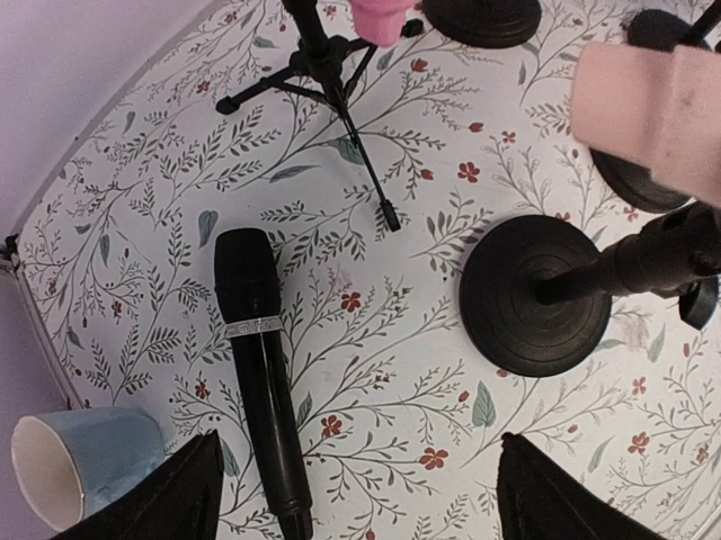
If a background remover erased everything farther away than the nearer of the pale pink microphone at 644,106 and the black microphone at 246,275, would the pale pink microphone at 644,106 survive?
Yes
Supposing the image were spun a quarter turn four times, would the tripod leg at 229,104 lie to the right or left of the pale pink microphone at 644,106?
Left
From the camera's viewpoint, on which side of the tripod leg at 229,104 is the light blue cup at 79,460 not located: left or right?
Right
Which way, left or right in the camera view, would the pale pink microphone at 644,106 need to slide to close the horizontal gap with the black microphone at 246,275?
Left
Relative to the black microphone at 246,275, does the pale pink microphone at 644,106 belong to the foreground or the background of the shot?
The foreground
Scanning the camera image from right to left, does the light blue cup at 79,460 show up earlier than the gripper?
No
